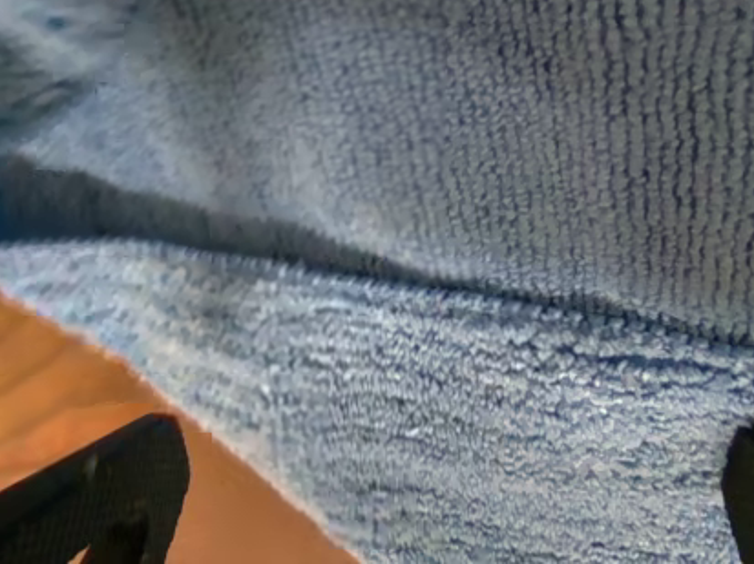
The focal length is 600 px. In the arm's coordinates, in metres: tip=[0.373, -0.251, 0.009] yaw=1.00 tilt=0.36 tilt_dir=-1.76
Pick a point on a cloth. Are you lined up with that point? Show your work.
Cloth: pixel (515, 192)
Where the gripper would land: (461, 401)
Offset right in the picture ≈ 0.006 m
Offset up in the picture ≈ 0.042 m
Picture right, in the arm's axes = (cos(yaw), sin(yaw)) = (cos(1.00), sin(1.00)) = (0.540, 0.841)
Picture up, in the arm's axes = (-sin(yaw), cos(yaw)) = (-0.841, 0.540)
Move = offset right · picture right + offset up · picture up = 0.006 · (0.540, 0.841) + 0.042 · (-0.841, 0.540) = (-0.032, 0.028) m
Target = tip + move = (0.373, -0.251) + (-0.032, 0.028) = (0.341, -0.223) m
Length of the move = √((-0.032)² + 0.028²) = 0.043 m
Lined up (within 0.02 m)? 0.043 ≥ 0.02, so no
